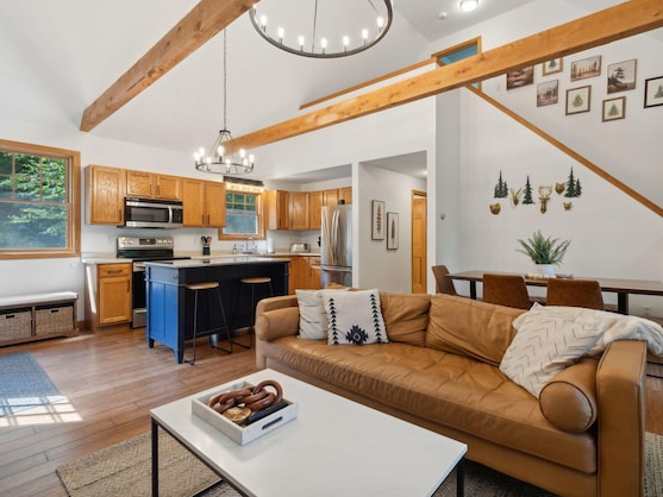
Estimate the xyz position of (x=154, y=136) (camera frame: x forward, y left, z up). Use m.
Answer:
(5.48, 2.67, 1.70)

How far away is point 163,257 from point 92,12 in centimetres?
315

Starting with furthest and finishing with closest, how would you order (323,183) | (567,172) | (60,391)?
(323,183), (567,172), (60,391)

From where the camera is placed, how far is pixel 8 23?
353 cm

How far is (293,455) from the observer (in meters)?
1.25

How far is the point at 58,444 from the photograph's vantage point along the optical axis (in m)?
2.21

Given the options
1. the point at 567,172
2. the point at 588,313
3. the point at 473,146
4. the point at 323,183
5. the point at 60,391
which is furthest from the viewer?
the point at 323,183

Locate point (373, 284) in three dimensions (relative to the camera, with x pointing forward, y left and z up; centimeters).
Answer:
(563, -67, -57)

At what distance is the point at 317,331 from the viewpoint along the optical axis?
8.88 ft

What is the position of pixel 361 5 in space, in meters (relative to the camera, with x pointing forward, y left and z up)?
(4.83, -0.41, 3.32)

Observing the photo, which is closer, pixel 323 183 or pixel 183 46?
pixel 183 46

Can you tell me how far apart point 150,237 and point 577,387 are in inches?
225

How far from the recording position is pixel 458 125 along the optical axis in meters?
5.34

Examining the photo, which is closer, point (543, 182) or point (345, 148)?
point (543, 182)

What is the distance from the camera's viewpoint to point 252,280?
417 centimetres

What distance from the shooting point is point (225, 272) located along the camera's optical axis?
4091 mm

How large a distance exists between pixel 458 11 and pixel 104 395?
6659 mm

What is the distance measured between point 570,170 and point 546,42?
2158 mm

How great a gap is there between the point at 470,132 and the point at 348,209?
219cm

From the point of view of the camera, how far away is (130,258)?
17.1 feet

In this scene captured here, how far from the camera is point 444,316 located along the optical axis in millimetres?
2452

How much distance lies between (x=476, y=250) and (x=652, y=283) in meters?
2.15

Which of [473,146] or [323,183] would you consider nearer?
[473,146]
